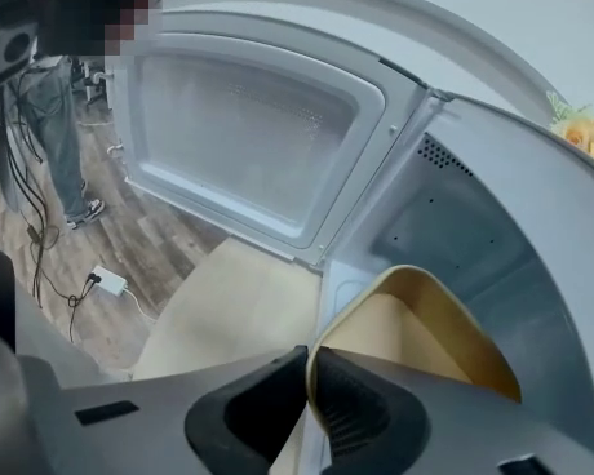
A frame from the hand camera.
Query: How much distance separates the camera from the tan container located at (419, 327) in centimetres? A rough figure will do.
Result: 13 centimetres
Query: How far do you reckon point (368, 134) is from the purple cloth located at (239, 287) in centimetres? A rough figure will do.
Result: Not in frame
